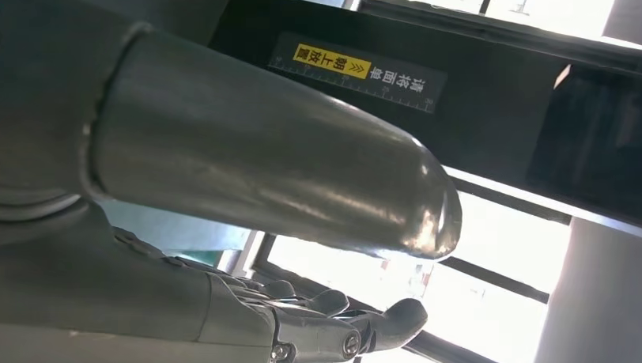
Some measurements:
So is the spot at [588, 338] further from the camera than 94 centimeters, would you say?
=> Yes
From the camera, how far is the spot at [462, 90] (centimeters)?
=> 34.9 centimeters
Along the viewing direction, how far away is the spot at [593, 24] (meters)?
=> 2.578 meters
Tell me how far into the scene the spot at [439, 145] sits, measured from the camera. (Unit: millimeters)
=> 346 millimeters
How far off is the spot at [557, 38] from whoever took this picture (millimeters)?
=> 2587 millimeters
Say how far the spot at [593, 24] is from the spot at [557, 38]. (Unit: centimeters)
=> 29.3 centimeters
